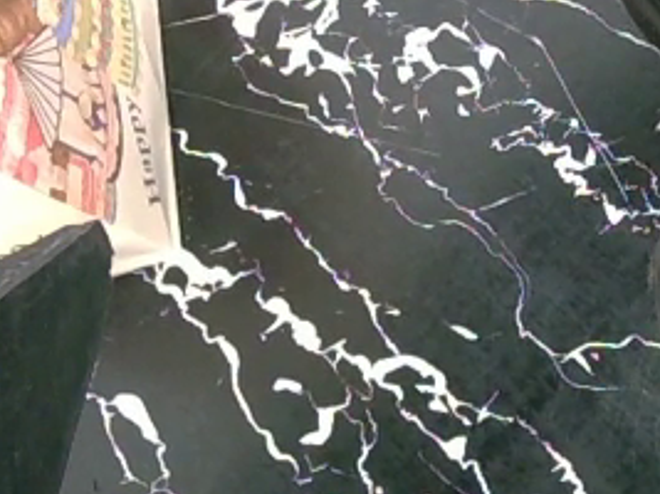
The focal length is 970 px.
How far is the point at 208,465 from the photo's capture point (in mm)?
370

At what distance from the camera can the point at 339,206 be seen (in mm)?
378

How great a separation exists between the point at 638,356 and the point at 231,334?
153 mm

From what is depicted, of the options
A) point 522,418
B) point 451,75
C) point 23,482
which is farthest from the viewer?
point 451,75

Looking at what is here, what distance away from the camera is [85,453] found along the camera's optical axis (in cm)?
39.2

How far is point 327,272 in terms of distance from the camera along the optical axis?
0.372 metres

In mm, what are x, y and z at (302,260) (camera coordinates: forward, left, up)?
(378, 10, -5)

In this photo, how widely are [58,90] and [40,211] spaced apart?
0.146 feet

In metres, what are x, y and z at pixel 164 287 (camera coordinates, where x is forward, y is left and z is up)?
(0.399, 0.066, -0.016)

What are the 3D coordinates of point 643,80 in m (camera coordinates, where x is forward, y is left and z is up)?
(0.344, -0.115, 0.061)

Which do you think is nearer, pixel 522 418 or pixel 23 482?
pixel 23 482

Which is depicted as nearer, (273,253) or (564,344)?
(564,344)

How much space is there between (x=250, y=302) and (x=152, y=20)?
0.141m

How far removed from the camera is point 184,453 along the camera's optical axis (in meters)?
0.375

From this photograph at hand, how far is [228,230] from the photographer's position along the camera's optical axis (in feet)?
1.293

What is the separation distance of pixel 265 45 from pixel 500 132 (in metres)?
0.115

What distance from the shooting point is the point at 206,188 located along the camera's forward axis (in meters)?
0.404

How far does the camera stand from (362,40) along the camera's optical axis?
1.295 feet

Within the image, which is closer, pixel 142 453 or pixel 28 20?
pixel 28 20

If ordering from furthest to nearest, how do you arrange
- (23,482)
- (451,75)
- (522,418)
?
(451,75), (522,418), (23,482)

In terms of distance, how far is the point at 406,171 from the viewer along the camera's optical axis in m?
0.371

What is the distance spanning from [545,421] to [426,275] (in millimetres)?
67

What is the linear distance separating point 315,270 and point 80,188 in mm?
92
